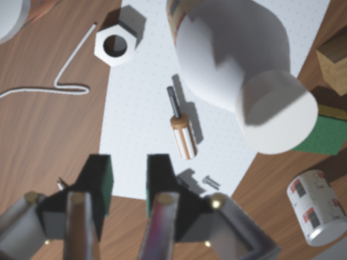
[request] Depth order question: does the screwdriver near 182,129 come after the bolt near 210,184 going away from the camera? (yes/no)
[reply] No.
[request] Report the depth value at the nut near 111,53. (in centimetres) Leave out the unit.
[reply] 26.3
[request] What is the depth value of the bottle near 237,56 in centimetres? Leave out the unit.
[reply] 10.8
